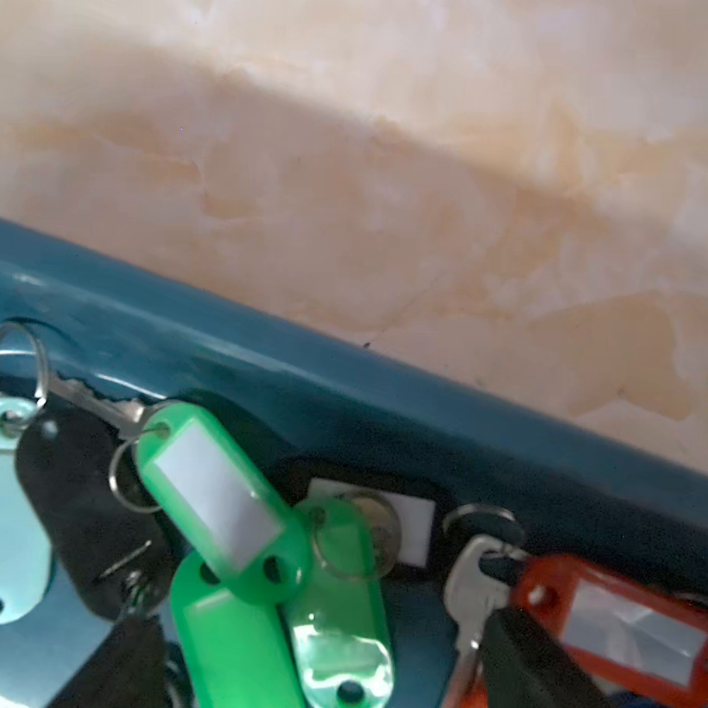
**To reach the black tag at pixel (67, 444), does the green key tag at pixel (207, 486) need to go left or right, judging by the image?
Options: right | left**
left

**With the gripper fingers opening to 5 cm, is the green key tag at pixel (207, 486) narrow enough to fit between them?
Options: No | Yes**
Yes

